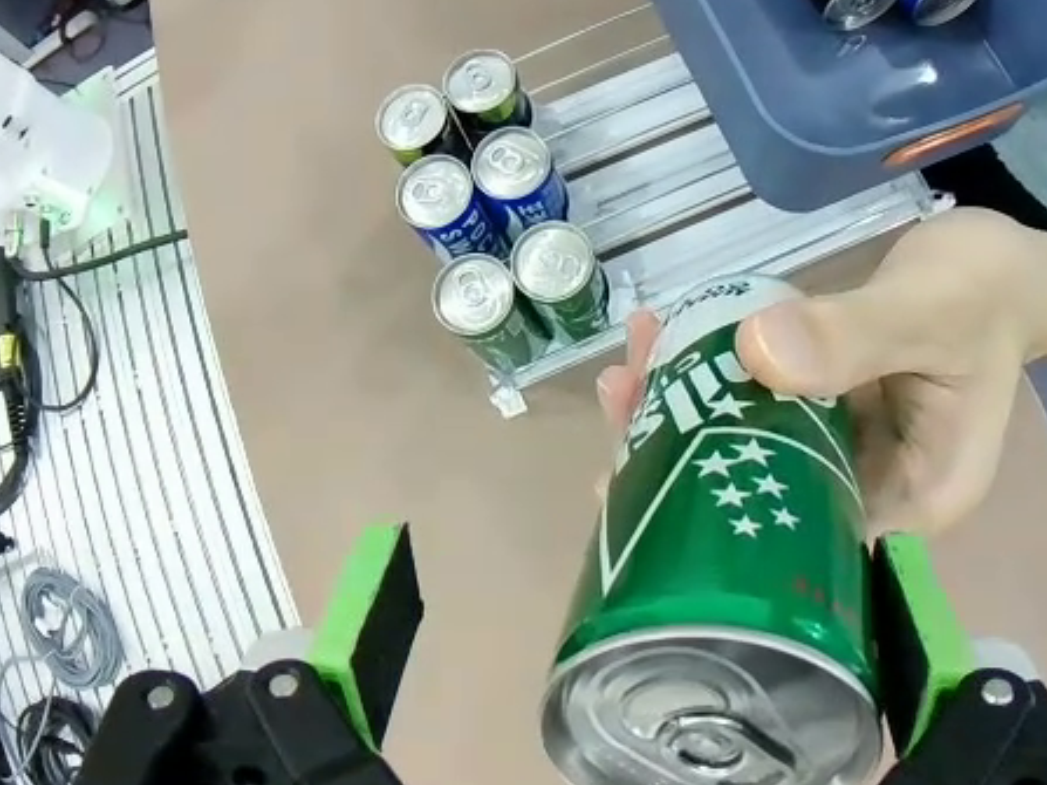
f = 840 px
1. How wide is the green can at 474,303 where the fingers would close on it? Don't use digits.
four centimetres
2. Give the depth of the green can at 474,303 relative to the camera. Don't use digits.
fifty-one centimetres
